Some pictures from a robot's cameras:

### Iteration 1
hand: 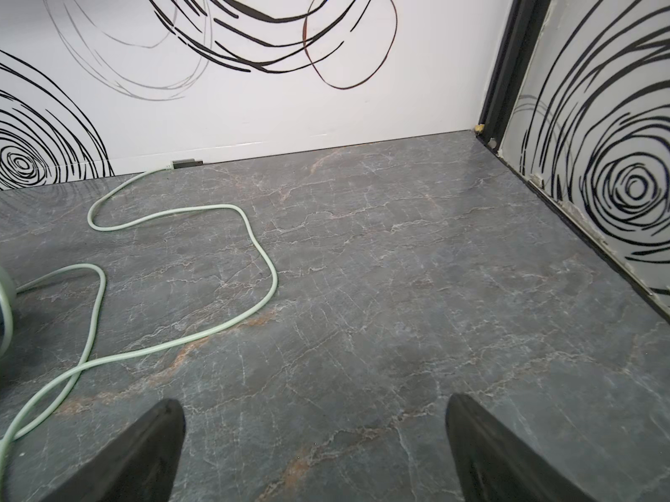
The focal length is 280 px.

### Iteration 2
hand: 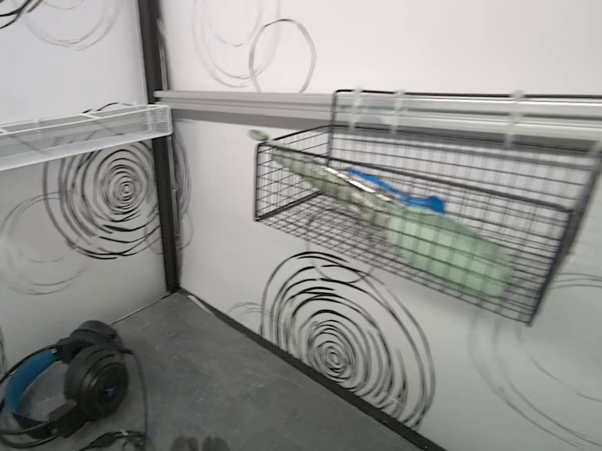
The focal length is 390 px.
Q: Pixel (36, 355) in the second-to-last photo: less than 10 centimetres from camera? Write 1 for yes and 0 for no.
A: 0
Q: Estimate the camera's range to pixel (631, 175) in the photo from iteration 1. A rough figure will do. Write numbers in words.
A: twenty-nine centimetres

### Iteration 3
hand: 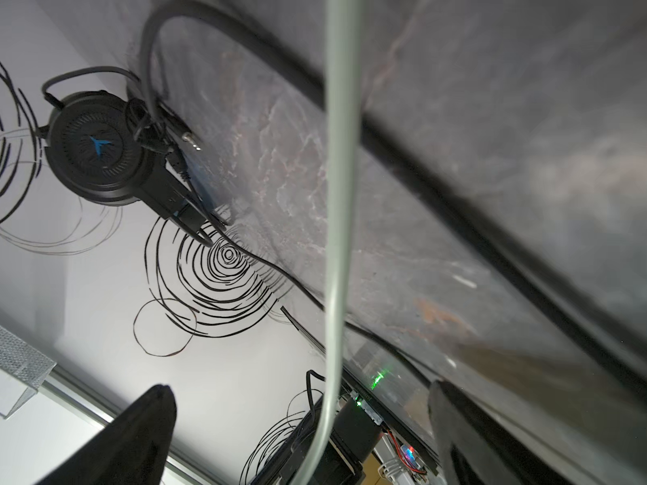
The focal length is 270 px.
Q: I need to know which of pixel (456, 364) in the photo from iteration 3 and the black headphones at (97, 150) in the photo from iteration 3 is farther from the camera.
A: the black headphones at (97, 150) in the photo from iteration 3
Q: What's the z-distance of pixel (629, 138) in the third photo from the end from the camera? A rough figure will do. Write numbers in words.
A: twenty-eight centimetres
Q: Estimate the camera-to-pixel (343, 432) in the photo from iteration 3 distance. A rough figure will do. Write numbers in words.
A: thirty-seven centimetres
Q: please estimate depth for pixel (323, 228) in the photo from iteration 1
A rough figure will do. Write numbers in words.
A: thirty centimetres
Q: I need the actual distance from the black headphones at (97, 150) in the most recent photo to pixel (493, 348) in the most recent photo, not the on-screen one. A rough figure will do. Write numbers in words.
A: thirty-two centimetres
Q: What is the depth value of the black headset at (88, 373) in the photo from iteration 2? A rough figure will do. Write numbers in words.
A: forty-nine centimetres
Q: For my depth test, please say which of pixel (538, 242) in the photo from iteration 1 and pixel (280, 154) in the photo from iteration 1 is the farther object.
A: pixel (280, 154) in the photo from iteration 1
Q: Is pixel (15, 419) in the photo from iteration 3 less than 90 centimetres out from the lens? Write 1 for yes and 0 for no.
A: 1
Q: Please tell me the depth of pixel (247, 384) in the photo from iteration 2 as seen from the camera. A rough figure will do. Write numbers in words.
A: sixty-three centimetres
